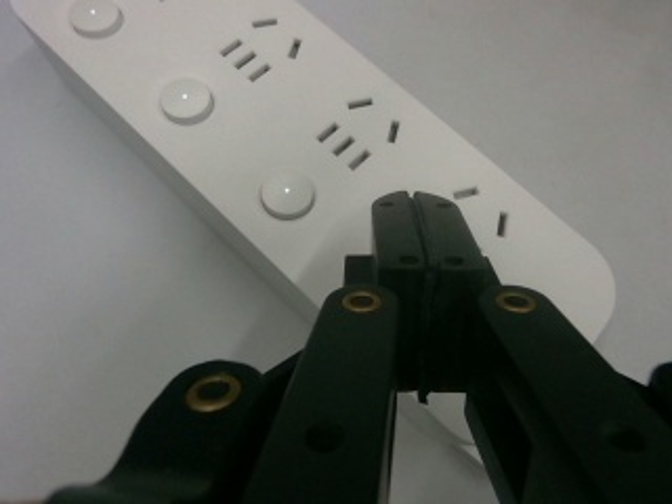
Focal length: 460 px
[request] Work out how far the round button near x=288, y=194 is from the camera's viewpoint.
A: 13.0 cm B: 52.0 cm C: 104.1 cm D: 26.0 cm
[reply] A: 13.0 cm
[request] Quick one: the point at x=561, y=244 or the point at x=19, y=49, which is farther out from the camera?
A: the point at x=19, y=49 B: the point at x=561, y=244
[reply] A: the point at x=19, y=49
[request] The strip near x=248, y=116 and the point at x=601, y=439: which one is nearer to the camera?
A: the strip near x=248, y=116 B: the point at x=601, y=439
[reply] B: the point at x=601, y=439
